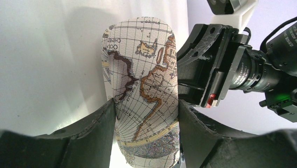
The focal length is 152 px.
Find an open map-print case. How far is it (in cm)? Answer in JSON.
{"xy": [143, 88], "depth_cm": 12.6}
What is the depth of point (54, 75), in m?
0.124
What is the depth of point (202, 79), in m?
0.183
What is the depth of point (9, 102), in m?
0.097
